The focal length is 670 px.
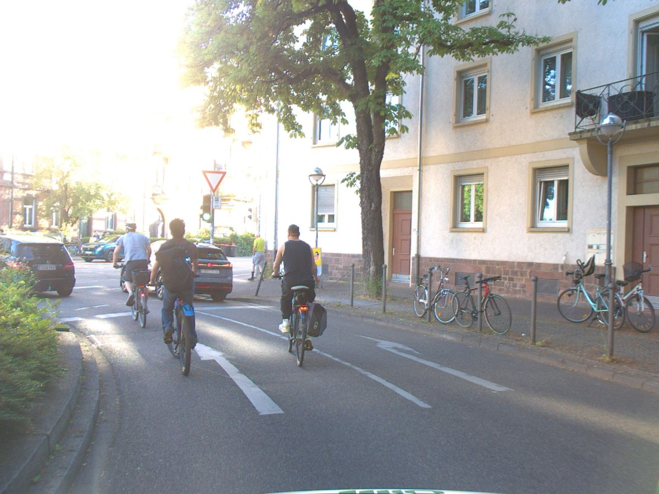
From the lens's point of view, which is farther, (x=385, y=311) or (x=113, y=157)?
(x=113, y=157)

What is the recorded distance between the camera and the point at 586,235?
52.9 ft

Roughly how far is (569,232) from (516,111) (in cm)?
375

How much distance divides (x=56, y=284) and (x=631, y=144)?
14.4 m

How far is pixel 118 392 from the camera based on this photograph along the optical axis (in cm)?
704

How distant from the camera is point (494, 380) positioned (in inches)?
310

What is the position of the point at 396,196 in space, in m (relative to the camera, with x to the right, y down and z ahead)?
(2.37, -1.68, 23.36)

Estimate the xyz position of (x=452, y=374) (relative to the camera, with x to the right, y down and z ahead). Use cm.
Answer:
(152, 150, 817)

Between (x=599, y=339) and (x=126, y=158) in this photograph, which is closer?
(x=599, y=339)

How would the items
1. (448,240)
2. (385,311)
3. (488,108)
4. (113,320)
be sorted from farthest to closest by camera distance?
(448,240) > (488,108) > (385,311) > (113,320)

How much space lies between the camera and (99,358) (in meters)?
8.80

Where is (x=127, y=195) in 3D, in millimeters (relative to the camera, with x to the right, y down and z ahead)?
(-14786, -3594, 49275)

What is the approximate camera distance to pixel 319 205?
25200 mm

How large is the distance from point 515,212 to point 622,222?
134 inches

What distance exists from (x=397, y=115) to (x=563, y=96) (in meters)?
4.47

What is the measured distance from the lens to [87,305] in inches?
634

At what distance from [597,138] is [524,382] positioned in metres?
9.38

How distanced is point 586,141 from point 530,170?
2577mm

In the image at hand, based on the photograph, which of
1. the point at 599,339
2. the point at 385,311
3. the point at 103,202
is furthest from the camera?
the point at 103,202

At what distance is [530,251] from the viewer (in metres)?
17.7

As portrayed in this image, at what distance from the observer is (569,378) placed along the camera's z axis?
26.3 ft

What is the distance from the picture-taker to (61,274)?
17.5 meters

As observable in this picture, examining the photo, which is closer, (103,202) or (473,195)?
(473,195)
